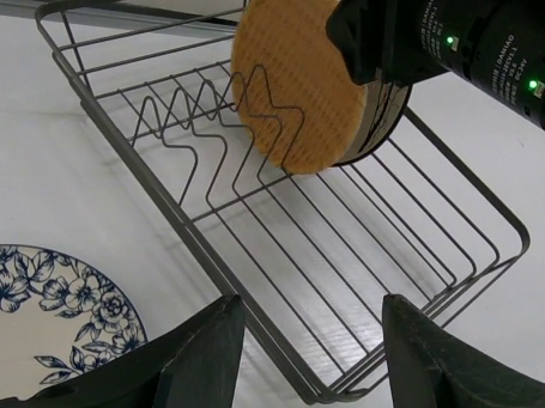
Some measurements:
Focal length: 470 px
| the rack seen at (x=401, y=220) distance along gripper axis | 27.1 centimetres |
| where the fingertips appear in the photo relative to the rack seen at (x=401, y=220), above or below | below |
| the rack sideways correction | right: 8.7 centimetres |
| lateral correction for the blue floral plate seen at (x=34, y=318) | left |
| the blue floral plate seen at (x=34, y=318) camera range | 35.2 centimetres |
